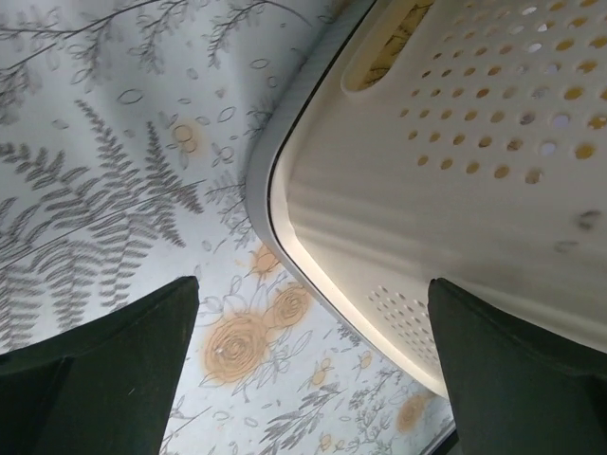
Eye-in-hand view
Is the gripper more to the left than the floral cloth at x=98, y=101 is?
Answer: No.
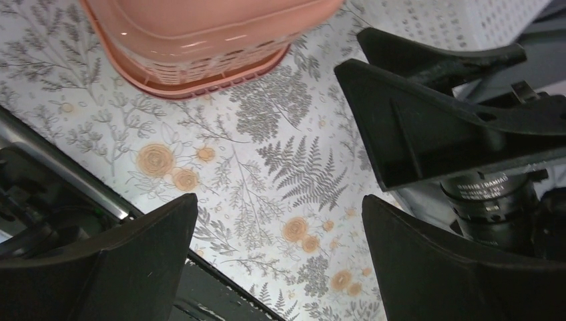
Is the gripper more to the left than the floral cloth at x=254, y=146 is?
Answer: No.
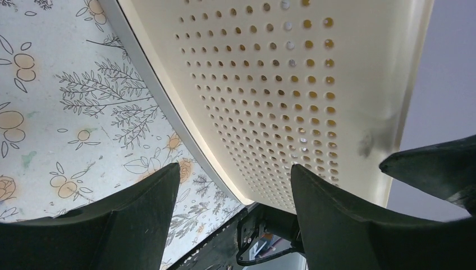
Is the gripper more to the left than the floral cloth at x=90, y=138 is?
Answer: No.
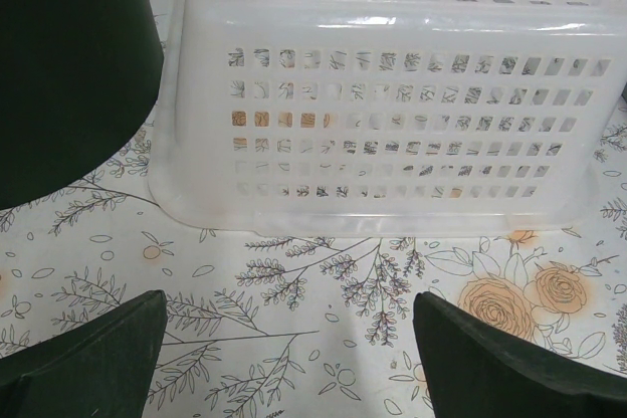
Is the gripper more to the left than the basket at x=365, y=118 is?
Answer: Yes.
